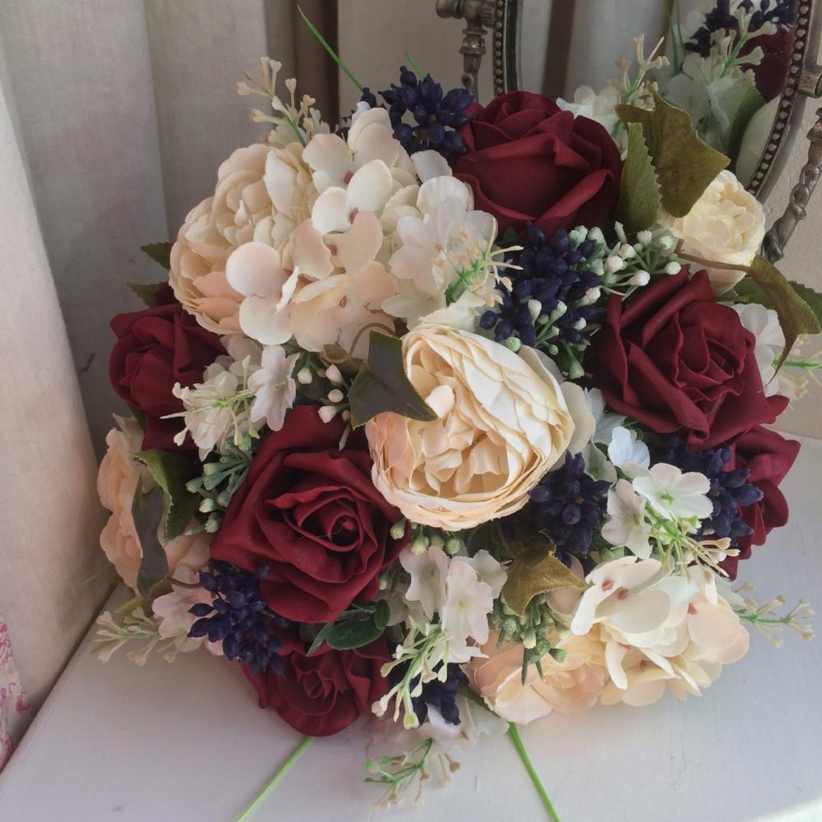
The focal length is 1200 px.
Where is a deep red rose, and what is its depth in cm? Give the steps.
Position in the image: (310, 520)
Opposite edges: (303, 405), (316, 621)
Span in pixels = √((316 − 303)² + (621 − 405)²) = 216 px
True span ≈ 8.1 cm
Distance from the camera = focal length × true span ÷ span in pixels = 1200 × 8.1 ÷ 216 = 45.0 cm
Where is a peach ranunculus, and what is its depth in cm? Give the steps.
Position in the image: (468, 431)
Opposite edges: (408, 519), (519, 356)
Span in pixels = √((519 − 408)² + (519 − 356)²) = 197 px
True span ≈ 6.9 cm
Distance from the camera = focal length × true span ÷ span in pixels = 1200 × 6.9 ÷ 197 = 42.0 cm
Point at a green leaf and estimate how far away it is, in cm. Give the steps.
Position in the image: (676, 154)
Opposite edges: (653, 93), (699, 198)
Span in pixels = √((699 − 653)² + (198 − 93)²) = 115 px
True span ≈ 4.4 cm
Distance from the camera = focal length × true span ÷ span in pixels = 1200 × 4.4 ÷ 115 = 45.9 cm
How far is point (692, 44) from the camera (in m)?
0.569
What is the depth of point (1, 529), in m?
0.480
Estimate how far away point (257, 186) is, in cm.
46.3
